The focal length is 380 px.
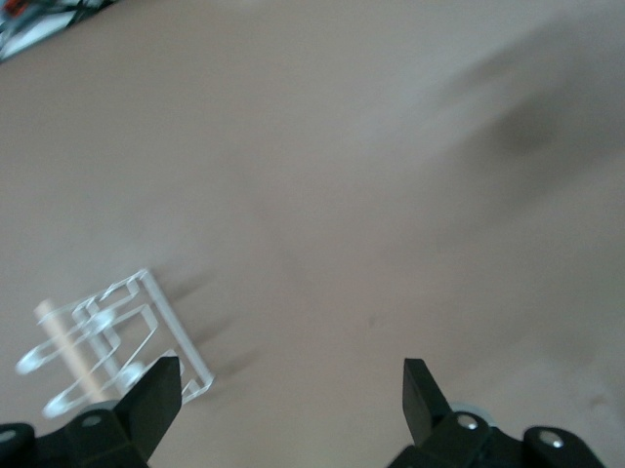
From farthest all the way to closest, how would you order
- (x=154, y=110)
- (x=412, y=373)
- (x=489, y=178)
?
(x=489, y=178)
(x=154, y=110)
(x=412, y=373)

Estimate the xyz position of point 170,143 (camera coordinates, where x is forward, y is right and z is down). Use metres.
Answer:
(0.639, -0.246, -0.160)

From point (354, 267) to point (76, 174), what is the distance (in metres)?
0.50

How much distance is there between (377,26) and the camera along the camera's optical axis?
0.65m

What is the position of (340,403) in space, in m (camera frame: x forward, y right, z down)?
(0.676, 0.044, 0.296)

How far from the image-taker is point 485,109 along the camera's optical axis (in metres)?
0.67

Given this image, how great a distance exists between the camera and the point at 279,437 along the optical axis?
2.203 ft

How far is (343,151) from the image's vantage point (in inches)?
25.93

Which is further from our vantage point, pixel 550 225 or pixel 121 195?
pixel 550 225

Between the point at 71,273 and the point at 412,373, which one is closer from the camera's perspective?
the point at 412,373

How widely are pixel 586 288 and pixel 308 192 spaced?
21.49 inches

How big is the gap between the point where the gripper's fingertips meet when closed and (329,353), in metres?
0.53

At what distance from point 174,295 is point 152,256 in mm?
76

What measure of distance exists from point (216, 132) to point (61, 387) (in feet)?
1.69

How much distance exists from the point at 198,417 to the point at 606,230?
81.6 cm

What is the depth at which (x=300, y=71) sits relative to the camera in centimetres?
64.8

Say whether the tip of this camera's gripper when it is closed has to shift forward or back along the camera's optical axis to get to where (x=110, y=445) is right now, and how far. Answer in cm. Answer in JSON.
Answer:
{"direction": "back", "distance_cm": 7.0}

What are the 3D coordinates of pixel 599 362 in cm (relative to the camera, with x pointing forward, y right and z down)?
(70.4, 53.2, 23.3)

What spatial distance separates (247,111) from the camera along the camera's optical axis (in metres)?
0.65

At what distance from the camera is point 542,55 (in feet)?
2.21

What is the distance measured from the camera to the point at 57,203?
0.63 m

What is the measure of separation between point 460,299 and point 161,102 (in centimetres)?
62.5

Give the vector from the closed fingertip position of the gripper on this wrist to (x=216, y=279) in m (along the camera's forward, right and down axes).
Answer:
(0.489, -0.161, 0.009)

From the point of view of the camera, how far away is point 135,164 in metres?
0.64

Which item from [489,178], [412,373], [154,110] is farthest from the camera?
[489,178]

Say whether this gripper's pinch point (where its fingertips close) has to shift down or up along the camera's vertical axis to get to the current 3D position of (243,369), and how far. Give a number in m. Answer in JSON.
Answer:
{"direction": "down", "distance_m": 0.168}

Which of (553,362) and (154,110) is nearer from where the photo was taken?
(154,110)
